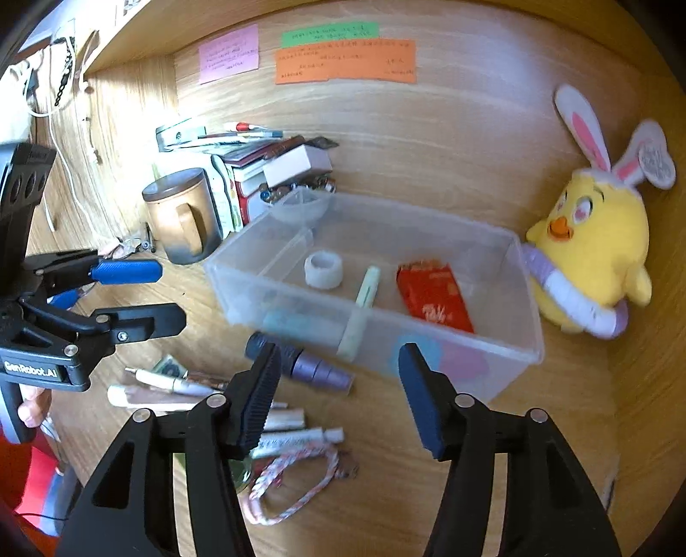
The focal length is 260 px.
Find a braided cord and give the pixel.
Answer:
(296, 484)

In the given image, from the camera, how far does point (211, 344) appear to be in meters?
0.228

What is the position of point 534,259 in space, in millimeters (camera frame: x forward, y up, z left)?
(201, 23, -185)

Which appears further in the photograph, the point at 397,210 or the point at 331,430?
the point at 397,210

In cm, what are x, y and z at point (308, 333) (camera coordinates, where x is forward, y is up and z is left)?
(20.3, -3.8, 2.4)

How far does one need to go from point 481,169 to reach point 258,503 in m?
0.405

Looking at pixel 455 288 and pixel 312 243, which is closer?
pixel 455 288

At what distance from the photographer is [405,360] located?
0.350 feet

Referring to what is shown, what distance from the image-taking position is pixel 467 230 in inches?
9.80

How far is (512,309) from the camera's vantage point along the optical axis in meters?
0.195

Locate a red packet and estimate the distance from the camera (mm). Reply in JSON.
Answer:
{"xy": [433, 296], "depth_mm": 239}

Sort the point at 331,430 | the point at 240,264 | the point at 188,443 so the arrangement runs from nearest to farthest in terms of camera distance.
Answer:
1. the point at 188,443
2. the point at 331,430
3. the point at 240,264

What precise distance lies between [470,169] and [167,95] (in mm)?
566

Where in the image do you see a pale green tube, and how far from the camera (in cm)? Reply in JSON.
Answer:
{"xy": [369, 287], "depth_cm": 25.5}

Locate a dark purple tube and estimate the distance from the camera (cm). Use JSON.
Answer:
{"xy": [300, 362], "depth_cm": 19.1}

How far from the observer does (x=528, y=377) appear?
18.7cm

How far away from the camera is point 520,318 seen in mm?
171

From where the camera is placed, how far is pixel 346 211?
0.295m

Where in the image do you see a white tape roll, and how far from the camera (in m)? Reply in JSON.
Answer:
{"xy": [324, 270], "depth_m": 0.258}

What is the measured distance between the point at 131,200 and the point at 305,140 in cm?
35.4

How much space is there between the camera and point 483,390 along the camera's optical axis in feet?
0.548

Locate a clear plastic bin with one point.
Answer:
(429, 214)

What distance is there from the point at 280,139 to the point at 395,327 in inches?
12.68
